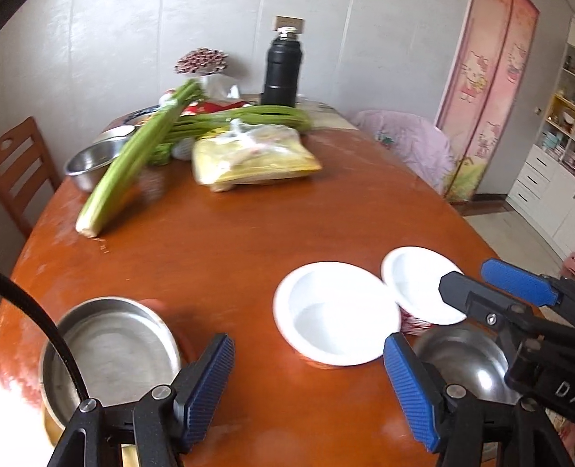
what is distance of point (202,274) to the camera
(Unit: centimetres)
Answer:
Roughly 30.9 cm
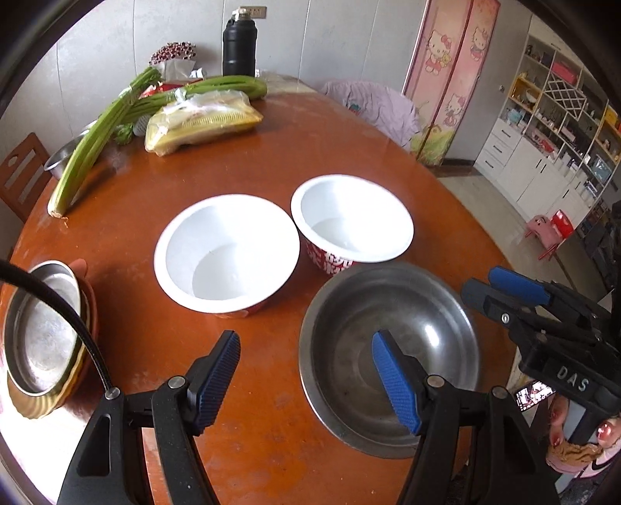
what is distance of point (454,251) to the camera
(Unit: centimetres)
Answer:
Roughly 26.3 cm
